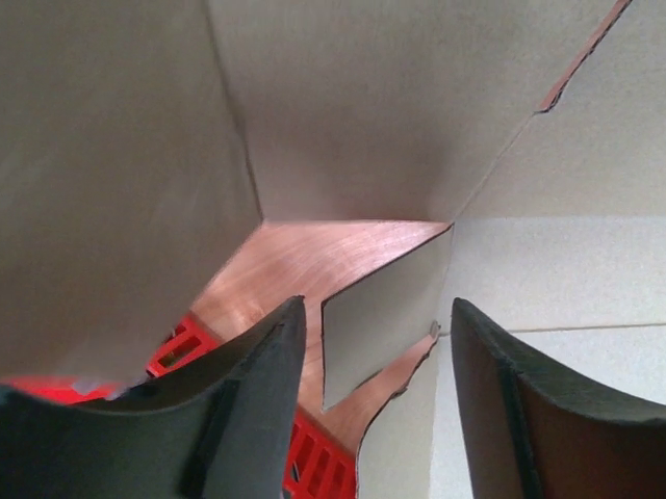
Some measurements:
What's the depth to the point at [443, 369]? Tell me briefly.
It's 0.197 meters away.
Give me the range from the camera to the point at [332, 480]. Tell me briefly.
Depth: 0.299 meters.
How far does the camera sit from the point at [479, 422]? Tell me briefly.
Around 0.104 meters.
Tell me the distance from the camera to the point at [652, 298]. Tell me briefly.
About 0.179 meters from the camera.
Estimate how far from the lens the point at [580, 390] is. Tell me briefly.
Approximately 0.073 meters.
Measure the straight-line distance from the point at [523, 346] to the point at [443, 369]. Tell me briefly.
approx 0.104 meters
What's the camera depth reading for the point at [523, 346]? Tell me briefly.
That's 0.098 meters.
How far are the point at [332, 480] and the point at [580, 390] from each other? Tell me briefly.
I'd say 0.265 meters.
